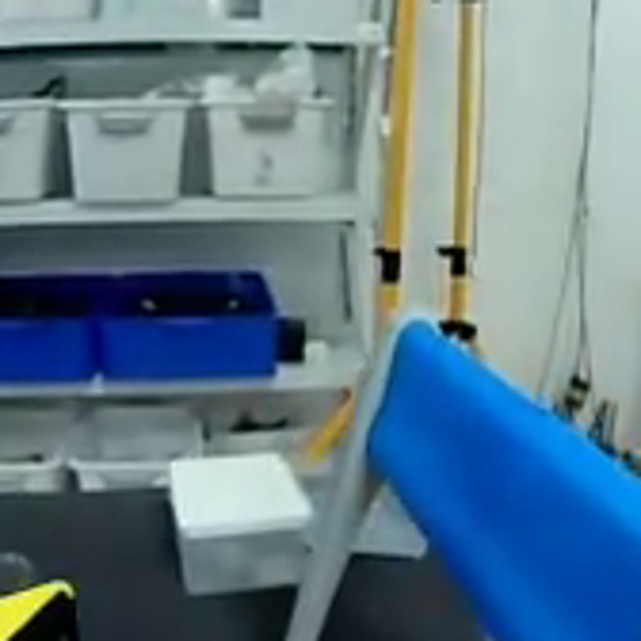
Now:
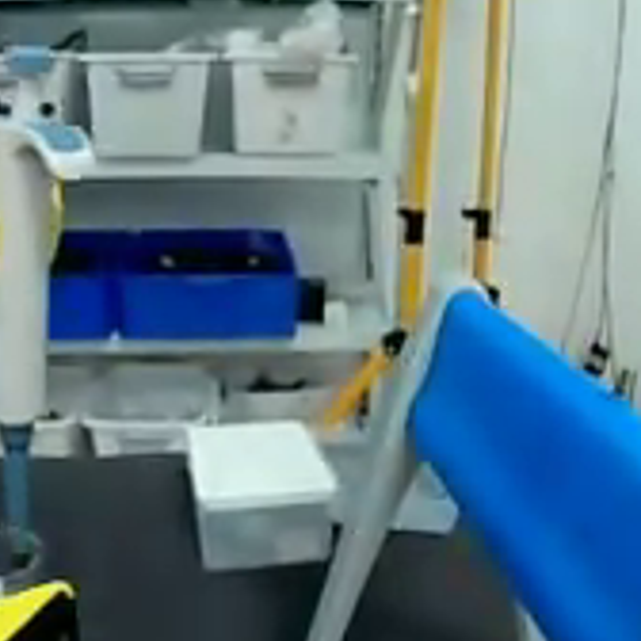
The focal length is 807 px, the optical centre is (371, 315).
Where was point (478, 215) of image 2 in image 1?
[454, 253]
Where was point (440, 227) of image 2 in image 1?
[416, 265]
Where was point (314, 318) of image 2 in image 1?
[294, 358]
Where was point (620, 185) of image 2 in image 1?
[594, 219]
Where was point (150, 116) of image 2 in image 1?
[129, 162]
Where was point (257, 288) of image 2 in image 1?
[236, 328]
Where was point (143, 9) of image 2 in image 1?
[121, 56]
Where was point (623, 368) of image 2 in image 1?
[603, 399]
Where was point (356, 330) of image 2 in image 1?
[336, 368]
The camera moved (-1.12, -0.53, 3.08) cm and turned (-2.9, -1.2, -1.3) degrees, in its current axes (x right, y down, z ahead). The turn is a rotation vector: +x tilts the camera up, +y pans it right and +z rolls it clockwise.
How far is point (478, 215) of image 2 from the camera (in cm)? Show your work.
Match in image 1: (454, 253)
Lens distortion: small
Without the rotation = (454, 253) rotated by (2.9, 1.2, 1.3) degrees = (473, 214)
Disparity in x = 473 - 478 = -5 px, too small to triangulate
Depth by eye ~ 202.4 cm
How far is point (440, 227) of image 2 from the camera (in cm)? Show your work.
Match in image 1: (416, 265)
Lens distortion: small
Without the rotation = (416, 265) rotated by (2.9, 1.2, 1.3) degrees = (435, 225)
Disparity in x = 435 - 440 = -5 px, too small to triangulate
Depth by eye ~ 247.2 cm
